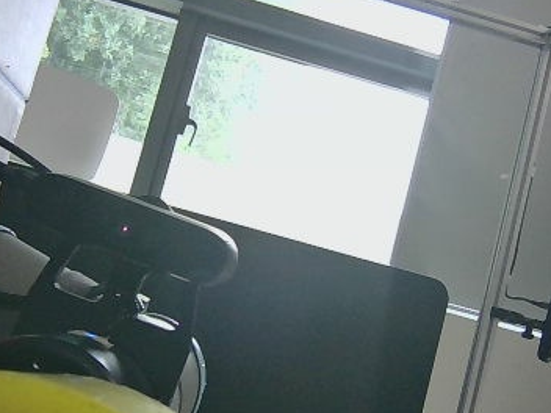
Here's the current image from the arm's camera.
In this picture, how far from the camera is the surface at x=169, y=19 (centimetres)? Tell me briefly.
From where the picture was taken, the surface at x=169, y=19 is about 276.2 centimetres away.
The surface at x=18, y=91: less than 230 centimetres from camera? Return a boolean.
true
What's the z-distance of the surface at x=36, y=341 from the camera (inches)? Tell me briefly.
The surface at x=36, y=341 sits 11.7 inches from the camera.
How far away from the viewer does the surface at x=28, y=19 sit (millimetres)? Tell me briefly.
The surface at x=28, y=19 lies at roughly 1223 millimetres from the camera.
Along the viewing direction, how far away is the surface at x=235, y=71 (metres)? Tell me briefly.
The distance between the lens and the surface at x=235, y=71 is 2.737 metres.
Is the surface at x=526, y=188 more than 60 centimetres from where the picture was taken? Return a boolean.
true
